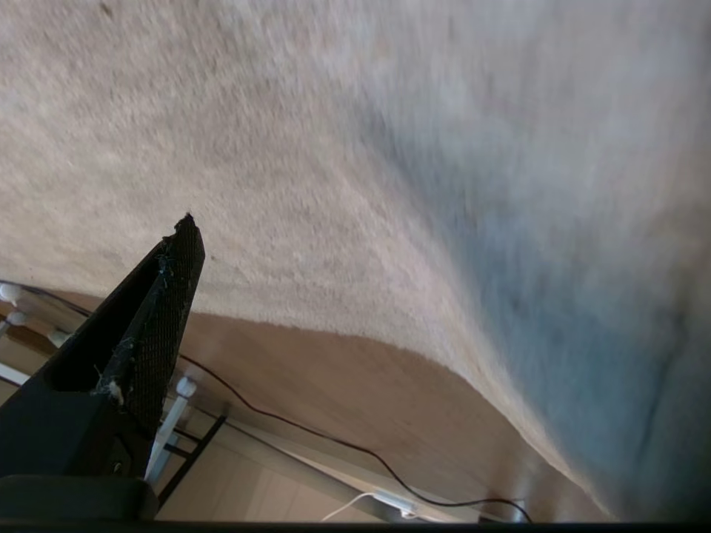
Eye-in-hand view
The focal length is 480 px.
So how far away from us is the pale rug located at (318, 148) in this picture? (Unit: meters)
0.21
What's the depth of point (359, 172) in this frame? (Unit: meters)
0.21
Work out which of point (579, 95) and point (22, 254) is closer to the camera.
point (579, 95)
